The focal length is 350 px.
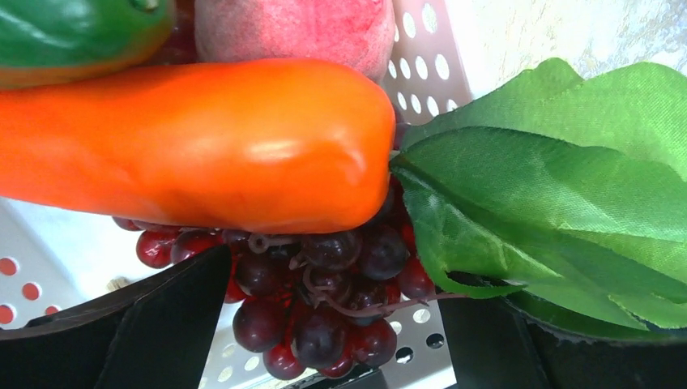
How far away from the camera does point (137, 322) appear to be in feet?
0.270

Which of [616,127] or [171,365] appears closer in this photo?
[616,127]

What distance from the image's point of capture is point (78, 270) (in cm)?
18.3

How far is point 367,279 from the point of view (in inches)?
4.89

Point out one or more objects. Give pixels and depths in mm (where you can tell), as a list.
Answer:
- tray (425,57)
- carrot (202,146): 79 mm

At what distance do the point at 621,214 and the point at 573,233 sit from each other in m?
0.010

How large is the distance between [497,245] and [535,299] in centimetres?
1.7

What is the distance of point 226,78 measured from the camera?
0.084m

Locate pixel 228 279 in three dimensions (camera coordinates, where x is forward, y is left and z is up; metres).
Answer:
(0.139, 0.048, -0.033)

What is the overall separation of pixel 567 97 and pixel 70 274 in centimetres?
23.0

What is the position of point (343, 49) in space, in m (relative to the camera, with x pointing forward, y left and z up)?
(0.102, 0.001, 0.043)

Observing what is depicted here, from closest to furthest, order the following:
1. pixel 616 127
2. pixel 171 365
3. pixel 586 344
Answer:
pixel 586 344
pixel 616 127
pixel 171 365

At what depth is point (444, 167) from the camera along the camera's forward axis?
0.289ft

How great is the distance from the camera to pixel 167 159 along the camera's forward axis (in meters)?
0.080

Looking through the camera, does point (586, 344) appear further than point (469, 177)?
No

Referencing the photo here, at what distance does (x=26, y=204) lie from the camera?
0.547 feet

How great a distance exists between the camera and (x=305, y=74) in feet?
0.279

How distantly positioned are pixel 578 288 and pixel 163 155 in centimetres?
10.4
